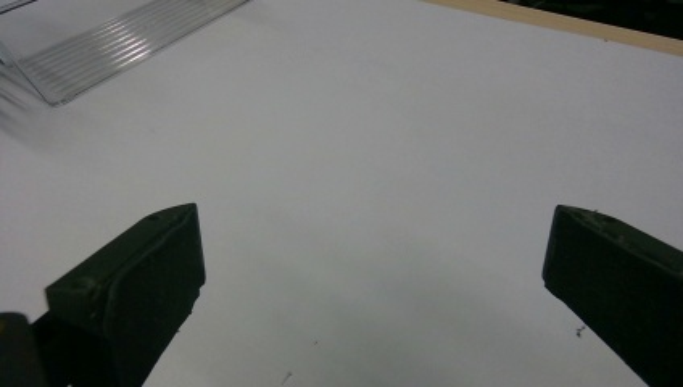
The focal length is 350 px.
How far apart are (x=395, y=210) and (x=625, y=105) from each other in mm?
206

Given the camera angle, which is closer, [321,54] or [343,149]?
[343,149]

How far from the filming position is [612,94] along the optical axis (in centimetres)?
27.3

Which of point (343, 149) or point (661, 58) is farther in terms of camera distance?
point (661, 58)

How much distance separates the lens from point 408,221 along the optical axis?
20.4 cm

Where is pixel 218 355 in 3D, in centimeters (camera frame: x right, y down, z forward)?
(-5.6, 7.5, 16.1)

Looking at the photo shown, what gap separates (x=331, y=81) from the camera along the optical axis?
29.4 centimetres

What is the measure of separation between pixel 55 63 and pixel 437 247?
1.212 ft

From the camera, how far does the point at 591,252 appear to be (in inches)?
3.00

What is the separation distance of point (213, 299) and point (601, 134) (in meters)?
0.28

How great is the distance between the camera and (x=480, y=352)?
0.522 feet

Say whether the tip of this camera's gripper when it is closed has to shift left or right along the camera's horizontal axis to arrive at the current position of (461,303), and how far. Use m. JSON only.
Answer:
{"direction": "right", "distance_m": 0.051}

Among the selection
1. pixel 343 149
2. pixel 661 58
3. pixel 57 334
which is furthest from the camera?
pixel 661 58

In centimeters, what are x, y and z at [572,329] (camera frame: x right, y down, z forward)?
(10.9, 6.4, 16.4)

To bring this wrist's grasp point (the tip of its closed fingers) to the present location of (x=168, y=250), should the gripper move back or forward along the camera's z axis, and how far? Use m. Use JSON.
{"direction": "back", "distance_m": 0.041}

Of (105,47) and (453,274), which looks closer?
(453,274)

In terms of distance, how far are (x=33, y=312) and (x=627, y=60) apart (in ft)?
1.50

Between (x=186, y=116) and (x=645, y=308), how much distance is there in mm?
280

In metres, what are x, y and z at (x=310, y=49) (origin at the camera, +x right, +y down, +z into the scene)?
(-0.029, -0.134, 0.326)

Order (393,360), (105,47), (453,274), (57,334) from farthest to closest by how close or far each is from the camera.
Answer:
(105,47) > (453,274) > (393,360) > (57,334)

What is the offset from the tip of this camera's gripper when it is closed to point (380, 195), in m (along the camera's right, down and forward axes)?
(0.016, -0.005, 0.104)

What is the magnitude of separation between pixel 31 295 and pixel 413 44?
0.33 m

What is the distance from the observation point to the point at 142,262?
6.3cm

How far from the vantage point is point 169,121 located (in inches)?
10.43

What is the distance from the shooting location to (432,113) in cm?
26.4

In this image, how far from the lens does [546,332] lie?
16.4cm

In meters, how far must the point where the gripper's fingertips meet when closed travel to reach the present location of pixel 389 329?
0.08
